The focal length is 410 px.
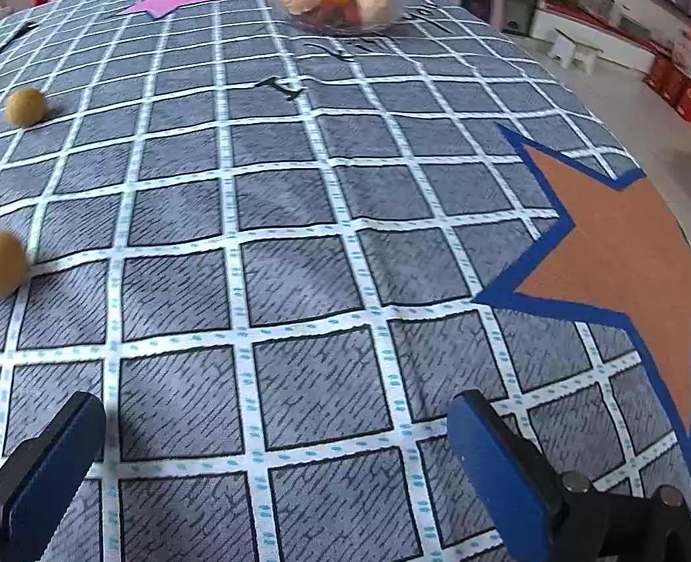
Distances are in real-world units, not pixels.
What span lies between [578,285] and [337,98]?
154 mm

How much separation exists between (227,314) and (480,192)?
12.4 cm

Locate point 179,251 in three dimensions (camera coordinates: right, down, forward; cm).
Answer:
(-5.9, -1.1, 13.7)

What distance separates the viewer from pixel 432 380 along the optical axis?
12.2cm

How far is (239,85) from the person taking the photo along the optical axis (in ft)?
0.684

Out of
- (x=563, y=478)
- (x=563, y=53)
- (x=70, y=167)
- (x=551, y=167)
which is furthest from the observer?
(x=563, y=53)

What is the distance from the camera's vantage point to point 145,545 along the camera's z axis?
8.1cm

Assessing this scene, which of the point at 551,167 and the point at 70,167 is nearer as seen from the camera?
the point at 70,167

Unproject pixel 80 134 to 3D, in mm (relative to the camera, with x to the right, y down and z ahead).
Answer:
(-138, -80, 173)

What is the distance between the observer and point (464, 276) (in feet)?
0.484

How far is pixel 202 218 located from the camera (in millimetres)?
147

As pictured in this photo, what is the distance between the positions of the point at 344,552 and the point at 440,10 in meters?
0.420

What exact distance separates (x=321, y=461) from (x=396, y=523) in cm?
2.8

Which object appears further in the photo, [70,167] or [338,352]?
[70,167]

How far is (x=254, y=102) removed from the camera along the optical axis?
0.198 m

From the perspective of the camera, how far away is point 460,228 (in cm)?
16.2

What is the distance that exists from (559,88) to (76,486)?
34.8 centimetres

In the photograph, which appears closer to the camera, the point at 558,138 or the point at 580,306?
the point at 580,306

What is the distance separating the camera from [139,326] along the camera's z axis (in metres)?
0.118

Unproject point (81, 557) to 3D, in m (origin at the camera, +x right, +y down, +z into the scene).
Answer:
(-0.068, 0.077, 0.074)

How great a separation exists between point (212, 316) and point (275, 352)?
2.4 cm

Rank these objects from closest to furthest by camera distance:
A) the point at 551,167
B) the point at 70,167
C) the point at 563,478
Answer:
1. the point at 563,478
2. the point at 70,167
3. the point at 551,167

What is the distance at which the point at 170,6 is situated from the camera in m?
0.302
